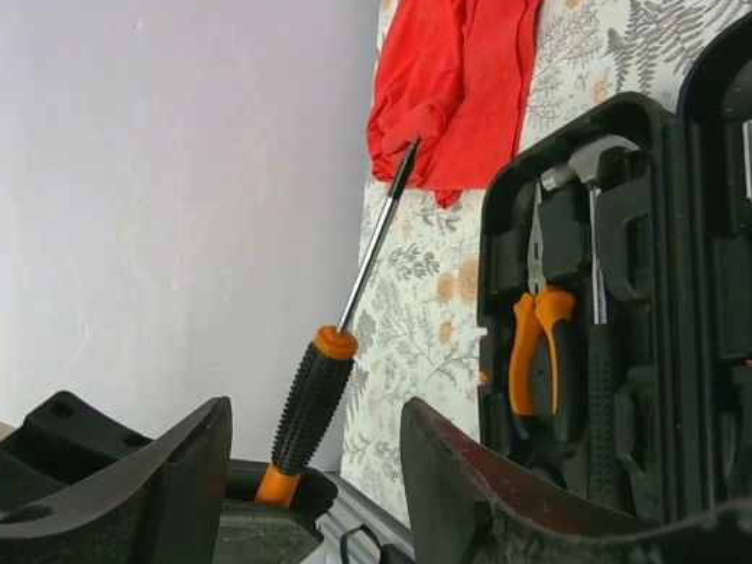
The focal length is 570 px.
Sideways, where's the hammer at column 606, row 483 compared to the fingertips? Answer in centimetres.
Right: 15.2 cm

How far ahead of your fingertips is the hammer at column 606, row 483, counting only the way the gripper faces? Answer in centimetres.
Approximately 5.1 cm

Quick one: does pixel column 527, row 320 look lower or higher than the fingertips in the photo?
Higher

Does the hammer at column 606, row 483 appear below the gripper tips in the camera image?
Yep

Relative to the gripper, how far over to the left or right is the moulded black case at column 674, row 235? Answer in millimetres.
Right: 164 mm

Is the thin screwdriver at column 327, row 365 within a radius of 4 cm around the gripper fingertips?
Yep

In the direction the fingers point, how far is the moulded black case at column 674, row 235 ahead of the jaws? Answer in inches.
Approximately 4.8 in

